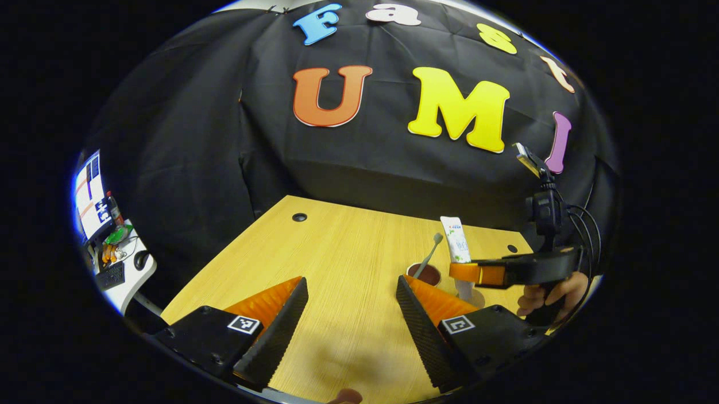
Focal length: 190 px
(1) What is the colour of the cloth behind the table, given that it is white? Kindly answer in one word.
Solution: Black.
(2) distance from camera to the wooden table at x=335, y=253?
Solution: 457 millimeters
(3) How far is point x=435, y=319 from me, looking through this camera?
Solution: 79 millimeters
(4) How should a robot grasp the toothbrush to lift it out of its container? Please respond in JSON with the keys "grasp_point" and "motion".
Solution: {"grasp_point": "exposed upper part of the handle, below the bristles", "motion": "close gently, then lift along the handle until it clears the rim"}
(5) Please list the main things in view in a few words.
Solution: Table, dark cloth, colourful letters, toothbrush, cup-like container, white tube, grippers, hand, keyboard.
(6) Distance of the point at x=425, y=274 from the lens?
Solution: 339 millimeters
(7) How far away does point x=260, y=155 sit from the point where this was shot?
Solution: 644 millimeters
